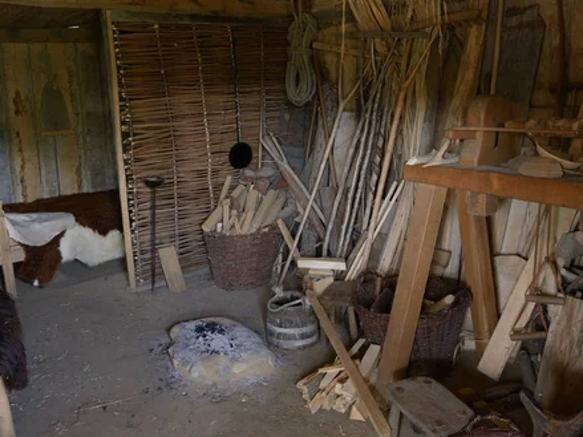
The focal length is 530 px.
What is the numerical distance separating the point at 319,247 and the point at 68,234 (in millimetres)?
2187

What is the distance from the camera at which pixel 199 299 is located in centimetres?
416

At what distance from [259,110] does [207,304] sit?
1711mm

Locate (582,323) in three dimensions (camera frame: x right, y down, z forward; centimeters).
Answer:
(125, 45, 237)

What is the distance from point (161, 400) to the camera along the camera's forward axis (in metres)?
2.89

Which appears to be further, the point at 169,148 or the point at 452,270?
the point at 169,148

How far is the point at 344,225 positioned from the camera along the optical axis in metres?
3.83

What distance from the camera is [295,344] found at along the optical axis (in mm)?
3352

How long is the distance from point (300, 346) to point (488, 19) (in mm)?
2200

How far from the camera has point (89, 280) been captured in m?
4.50

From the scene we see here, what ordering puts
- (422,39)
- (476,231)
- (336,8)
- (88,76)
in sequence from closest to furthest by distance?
(476,231)
(422,39)
(336,8)
(88,76)

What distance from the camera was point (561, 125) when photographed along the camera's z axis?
1927 millimetres

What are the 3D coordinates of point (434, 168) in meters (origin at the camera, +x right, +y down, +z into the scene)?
(0.60, -0.21, 2.25)

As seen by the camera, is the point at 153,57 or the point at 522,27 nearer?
the point at 522,27

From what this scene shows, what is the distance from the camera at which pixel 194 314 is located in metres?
3.91

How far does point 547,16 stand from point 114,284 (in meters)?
3.62

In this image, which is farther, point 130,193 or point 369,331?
point 130,193

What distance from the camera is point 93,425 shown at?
268cm

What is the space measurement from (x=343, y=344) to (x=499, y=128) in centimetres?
164

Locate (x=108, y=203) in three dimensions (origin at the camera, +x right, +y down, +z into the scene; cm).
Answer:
(-175, -14, 497)

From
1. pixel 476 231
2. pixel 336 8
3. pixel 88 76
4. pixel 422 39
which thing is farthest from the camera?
pixel 88 76

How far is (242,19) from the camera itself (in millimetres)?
4286

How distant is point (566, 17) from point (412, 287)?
1530 mm
